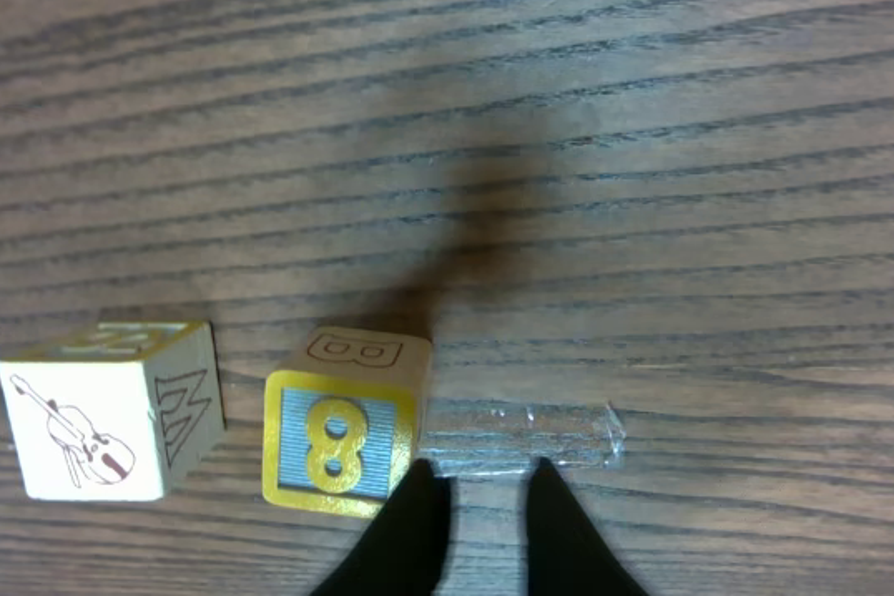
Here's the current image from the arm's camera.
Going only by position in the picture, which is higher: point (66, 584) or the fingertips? the fingertips
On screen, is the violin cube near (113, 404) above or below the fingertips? above
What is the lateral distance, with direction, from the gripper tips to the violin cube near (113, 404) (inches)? left by 2.7
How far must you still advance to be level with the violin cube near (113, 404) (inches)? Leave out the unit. 0.6
